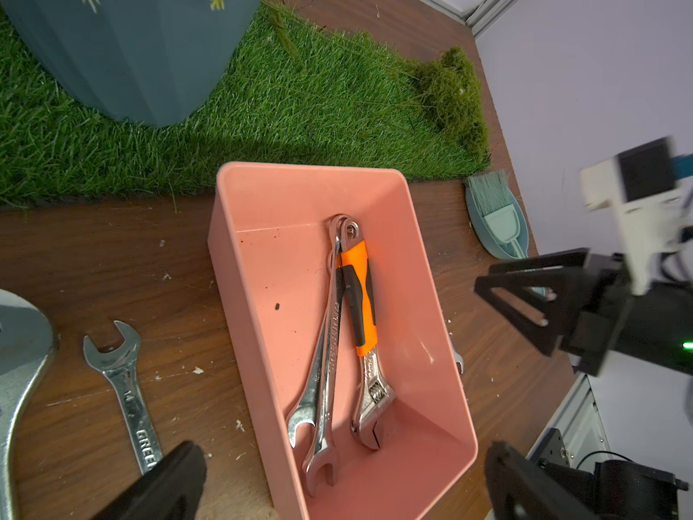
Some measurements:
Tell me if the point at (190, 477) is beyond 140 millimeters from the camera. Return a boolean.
false

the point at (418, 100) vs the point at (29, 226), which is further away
the point at (418, 100)

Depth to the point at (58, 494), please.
approx. 151 millimeters

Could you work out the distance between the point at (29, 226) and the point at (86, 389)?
approx. 98 millimeters

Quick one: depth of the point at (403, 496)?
approx. 211 millimeters

